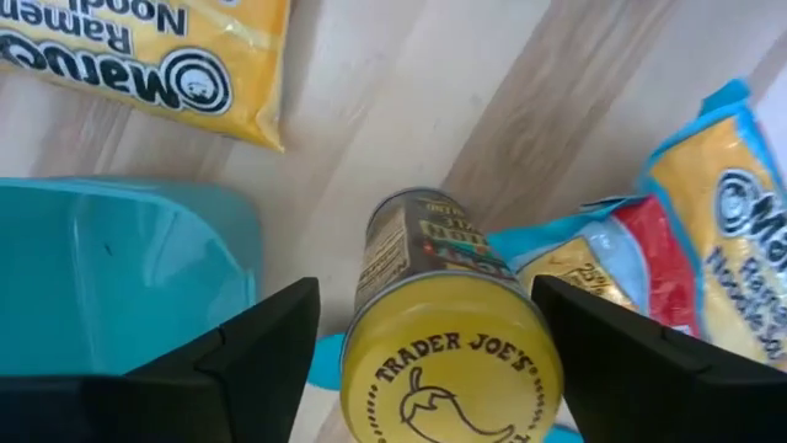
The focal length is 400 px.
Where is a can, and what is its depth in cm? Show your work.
Pixel: (451, 371)
Edge pixels: (354, 315), (539, 315)
Size in the image = 539 − 354 = 185 px
True size ≈ 3.8 cm
Distance from the camera = focal length × true size / size in the image = 400 × 3.8 / 185 = 8.2 cm
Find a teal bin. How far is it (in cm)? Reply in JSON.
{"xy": [132, 256], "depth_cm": 18.0}
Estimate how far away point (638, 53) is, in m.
0.164
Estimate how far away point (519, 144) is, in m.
0.172
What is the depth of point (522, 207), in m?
0.179
